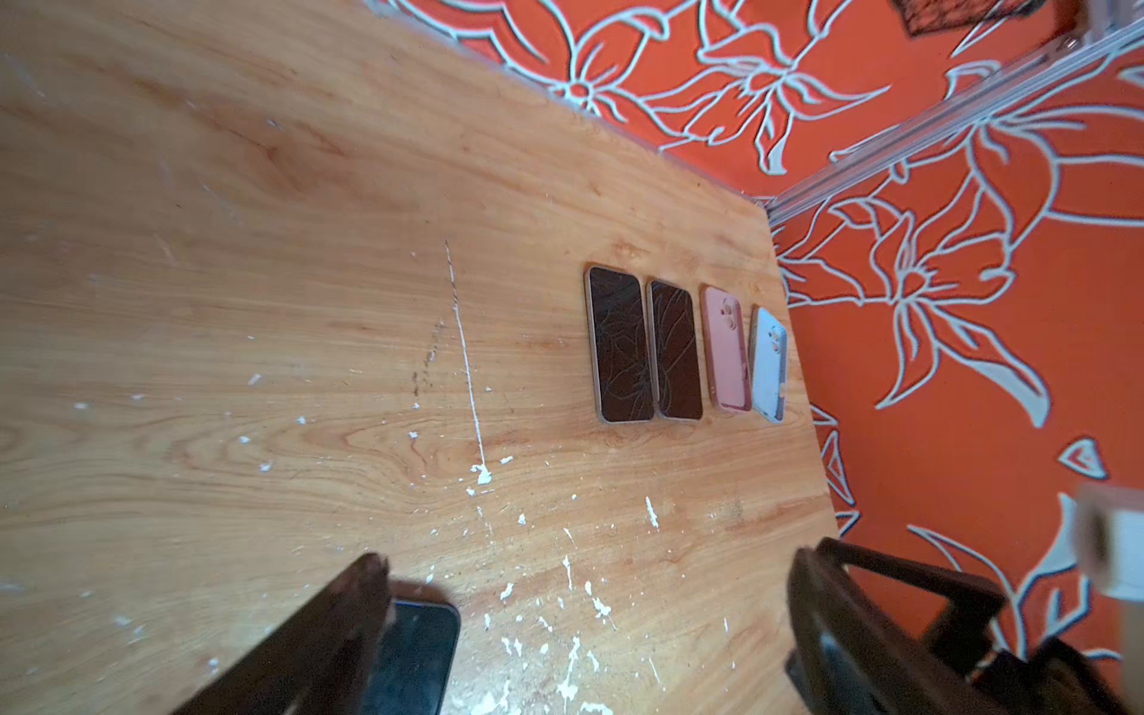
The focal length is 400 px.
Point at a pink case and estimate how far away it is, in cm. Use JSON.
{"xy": [724, 336], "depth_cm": 52.5}
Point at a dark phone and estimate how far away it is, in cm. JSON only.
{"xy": [419, 642], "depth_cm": 23.9}
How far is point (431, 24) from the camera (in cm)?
38.6
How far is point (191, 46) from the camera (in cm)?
25.1
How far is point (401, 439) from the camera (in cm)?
26.8
